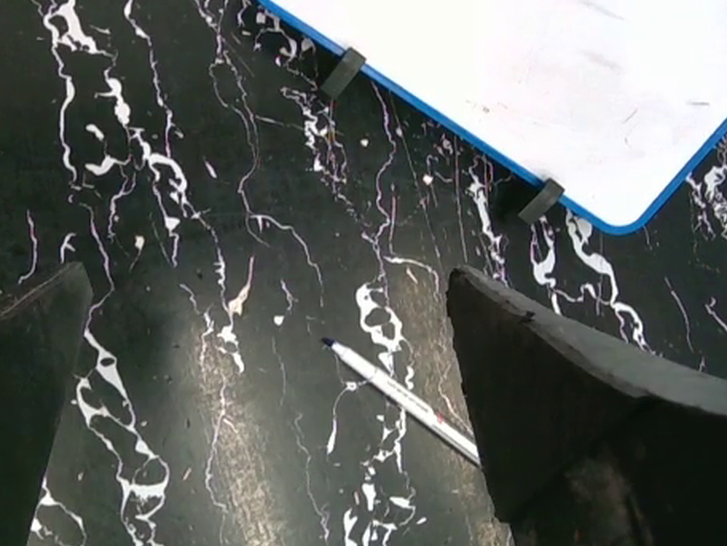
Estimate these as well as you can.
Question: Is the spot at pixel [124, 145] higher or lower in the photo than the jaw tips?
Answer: Higher

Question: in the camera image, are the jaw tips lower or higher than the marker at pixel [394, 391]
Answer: Higher

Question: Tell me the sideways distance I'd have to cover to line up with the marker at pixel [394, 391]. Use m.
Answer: Right by 0.074 metres

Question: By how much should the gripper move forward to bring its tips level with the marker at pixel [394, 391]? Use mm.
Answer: 69 millimetres

